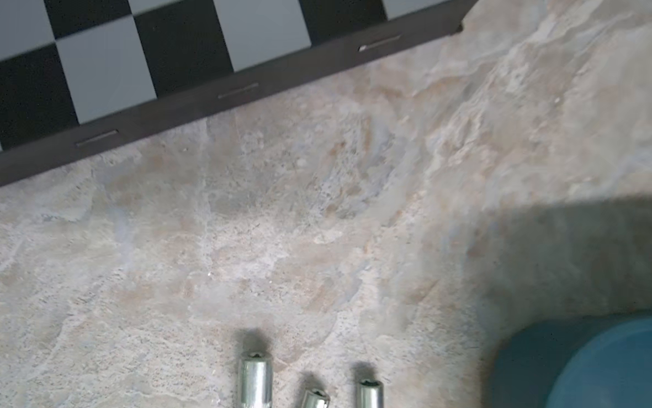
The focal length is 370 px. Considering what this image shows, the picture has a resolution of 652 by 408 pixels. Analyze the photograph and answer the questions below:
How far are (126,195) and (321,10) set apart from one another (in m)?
0.143

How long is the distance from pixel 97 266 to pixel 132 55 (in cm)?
11.2

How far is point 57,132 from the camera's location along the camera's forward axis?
0.170 metres

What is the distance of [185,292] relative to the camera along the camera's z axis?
20.6cm

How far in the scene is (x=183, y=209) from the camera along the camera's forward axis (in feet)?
0.694

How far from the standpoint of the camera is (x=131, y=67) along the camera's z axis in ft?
0.587

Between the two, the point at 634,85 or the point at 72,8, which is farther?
the point at 634,85

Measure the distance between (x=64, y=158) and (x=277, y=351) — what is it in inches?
6.34

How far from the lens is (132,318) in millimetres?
200

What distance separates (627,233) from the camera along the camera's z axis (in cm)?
24.4

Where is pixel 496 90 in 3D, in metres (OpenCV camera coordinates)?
(0.099, -0.061, 0.245)

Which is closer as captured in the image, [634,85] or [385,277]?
[385,277]

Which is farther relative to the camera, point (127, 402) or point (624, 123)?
point (624, 123)

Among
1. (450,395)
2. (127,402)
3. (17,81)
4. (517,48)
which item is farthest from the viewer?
(517,48)

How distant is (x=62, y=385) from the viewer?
0.623 feet

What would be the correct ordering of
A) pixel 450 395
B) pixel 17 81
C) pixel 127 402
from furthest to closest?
pixel 450 395, pixel 127 402, pixel 17 81

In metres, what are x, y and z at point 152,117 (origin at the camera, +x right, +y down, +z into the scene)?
(-0.094, -0.043, 0.194)

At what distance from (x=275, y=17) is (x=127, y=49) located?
0.244ft

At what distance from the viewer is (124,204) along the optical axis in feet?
0.680

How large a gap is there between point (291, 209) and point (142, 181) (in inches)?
3.54

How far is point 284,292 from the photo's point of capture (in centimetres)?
21.4

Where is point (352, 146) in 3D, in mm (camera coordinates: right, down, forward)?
(14, -31, 230)

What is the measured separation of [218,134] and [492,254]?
0.574ft
